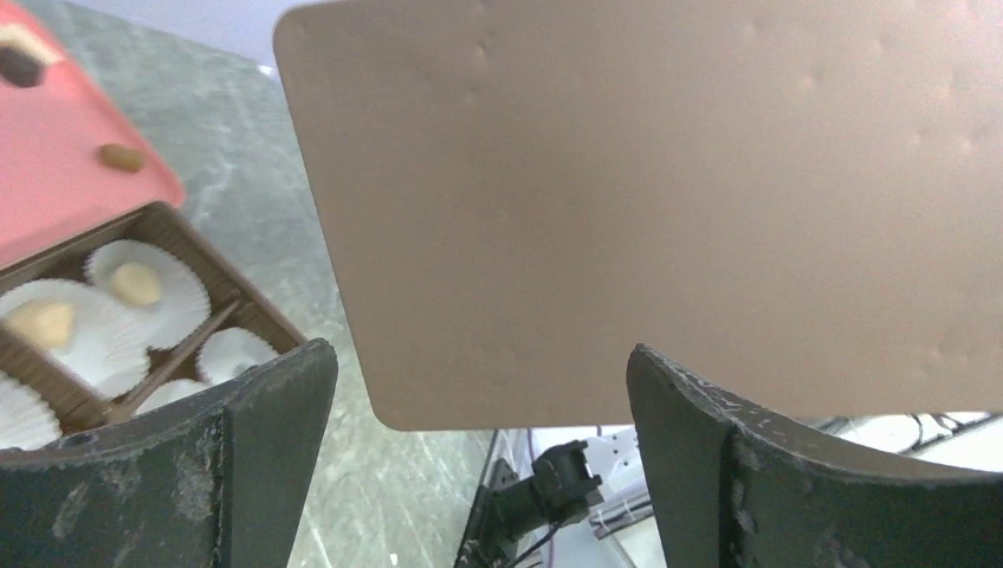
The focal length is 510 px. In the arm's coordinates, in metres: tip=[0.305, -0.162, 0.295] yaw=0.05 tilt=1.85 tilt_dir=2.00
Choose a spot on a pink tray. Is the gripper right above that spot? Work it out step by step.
Pink tray: pixel (64, 194)
Where the gripper would land: below the image
Offset right in the image ≈ -0.189 m
Offset up in the image ≈ 0.253 m
Image right, in the arm's axes = (cos(yaw), sin(yaw)) = (cos(0.05), sin(0.05)) = (0.999, 0.050)
Image up, in the arm's axes = (-sin(yaw), cos(yaw)) = (-0.050, 0.999)
Move = offset right × image right + offset up × image up = -0.189 × (0.999, 0.050) + 0.253 × (-0.050, 0.999) = (-0.201, 0.243) m
Goal = tip + move = (0.305, -0.162) + (-0.201, 0.243) = (0.104, 0.081) m
Length of the move = √((-0.201)² + 0.243²) = 0.315 m
Lined up (within 0.02 m)? 0.315 ≥ 0.02, so no
